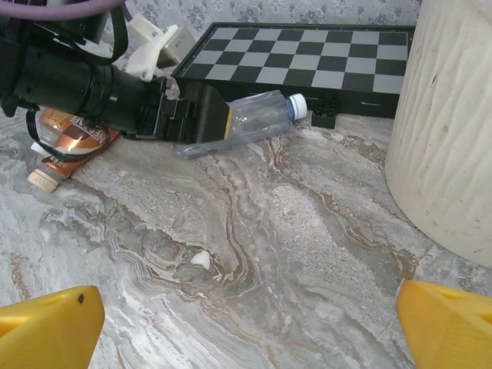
Prompt: From the viewpoint of someone looking out from the camera, is the round cream plastic bin at (440, 151) on their left or right?
A: left B: right
Response: B: right

Prompt: To keep a napkin apart from the checkerboard at (363, 61), which side of the photo, right or left, should it be placed on?
A: right B: left
Response: B: left

Prompt: Which side of the checkerboard at (363, 61) would you tap to send it toward the middle of the picture, left or right?
A: right B: left
Response: A: right

